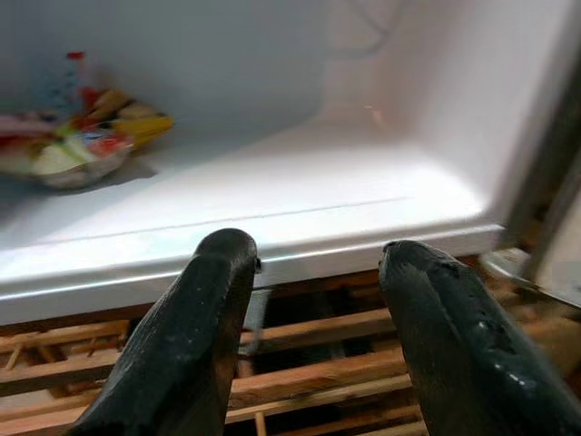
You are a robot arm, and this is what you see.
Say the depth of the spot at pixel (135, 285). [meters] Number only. 0.216
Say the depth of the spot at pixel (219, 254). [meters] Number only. 0.079
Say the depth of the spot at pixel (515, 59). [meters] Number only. 0.203
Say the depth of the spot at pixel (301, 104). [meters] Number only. 0.377
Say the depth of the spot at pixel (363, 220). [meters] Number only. 0.244
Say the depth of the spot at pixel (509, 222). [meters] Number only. 0.238
